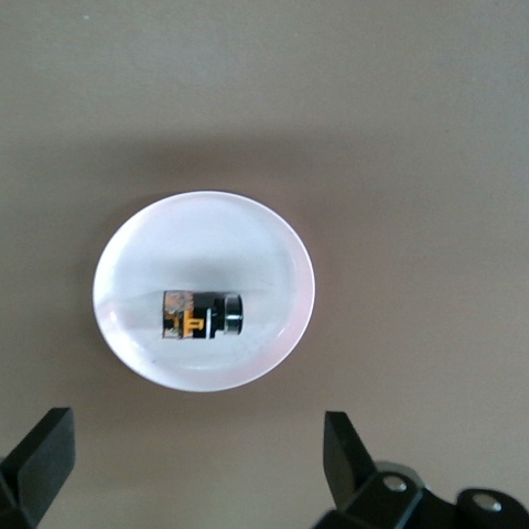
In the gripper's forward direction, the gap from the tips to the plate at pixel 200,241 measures 201 millimeters.
